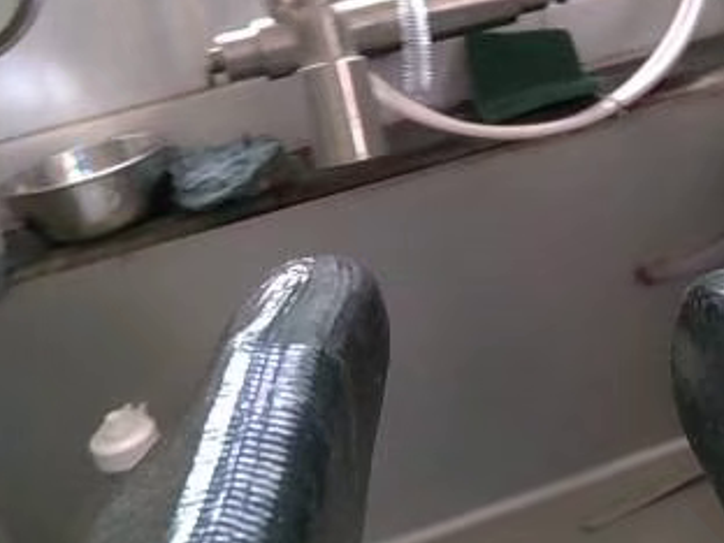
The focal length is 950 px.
Of the two, the surface at <548, 500> and the surface at <182, 175>, which one is farther back? Answer in a sentence.

Of the surface at <548, 500> and the surface at <182, 175>, the more distant from the viewpoint is the surface at <548, 500>.

The surface at <5, 284> is how far from the surface at <240, 80>, in centimeters? Answer in a sentence.

The surface at <5, 284> lies at a distance from the surface at <240, 80> of about 15.1 cm.

What distance is the surface at <5, 284> from the camera at, in centimeters? Answer in a sentence.

The surface at <5, 284> has a depth from the camera of 47.5 cm.

Which one is closer to the lens, the surface at <360, 481> or the surface at <272, 61>, in this image? Answer in a sentence.

Weighing the surface at <360, 481> against the surface at <272, 61> for camera distance, the nearer is the surface at <360, 481>.

i need the depth for the surface at <240, 80>
Report lengths in centimeters. Answer in a sentence.

The surface at <240, 80> lies at roughly 47.4 cm from the camera.

From the camera, how far is the surface at <706, 163>, in centimeters? Answer in a sentence.

Measured from the camera, the surface at <706, 163> is 51.2 cm away.

Between the surface at <272, 61> and the surface at <706, 163>, how far is it, in centimeters? Answer in a sentence.

distance from the surface at <706, 163> to the surface at <272, 61> is roughly 24.7 cm

